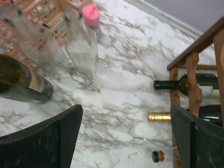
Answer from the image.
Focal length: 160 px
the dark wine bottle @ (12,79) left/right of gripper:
Left.
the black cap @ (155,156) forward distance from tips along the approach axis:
4.2 cm.
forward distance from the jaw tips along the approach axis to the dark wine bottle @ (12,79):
9.8 cm.
